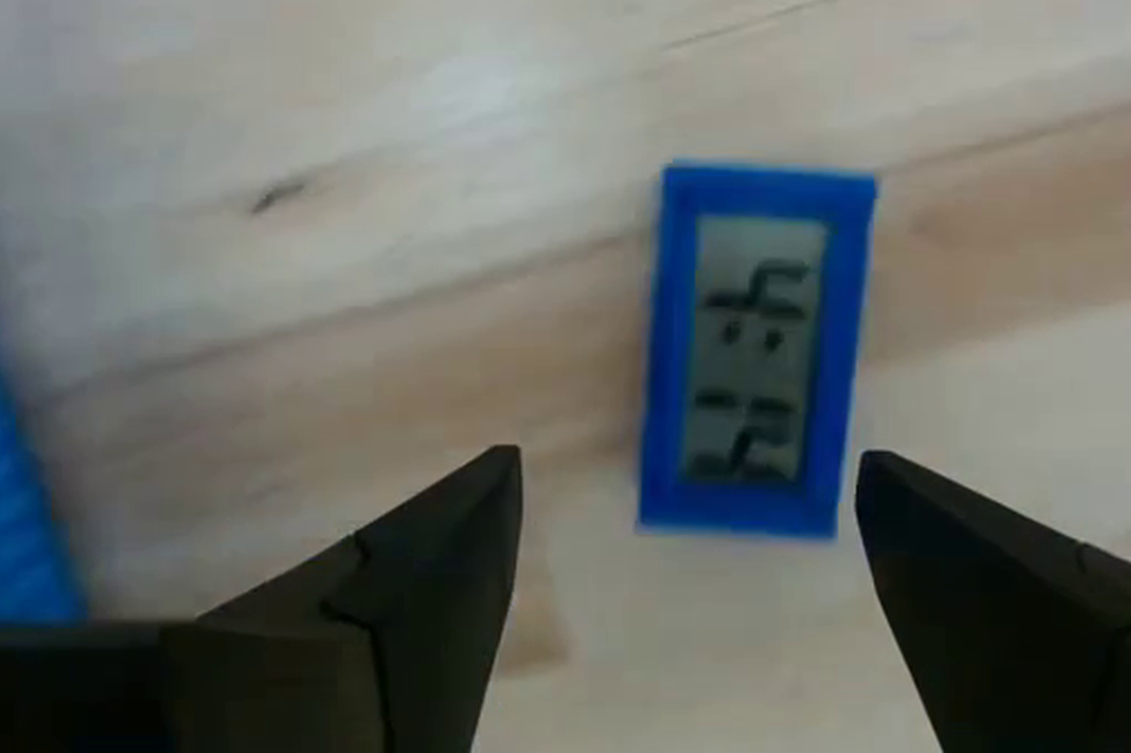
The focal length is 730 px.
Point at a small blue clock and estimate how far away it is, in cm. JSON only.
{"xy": [765, 229], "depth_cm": 12.0}
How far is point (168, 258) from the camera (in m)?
0.136
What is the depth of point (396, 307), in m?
0.137
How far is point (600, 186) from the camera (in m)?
0.134
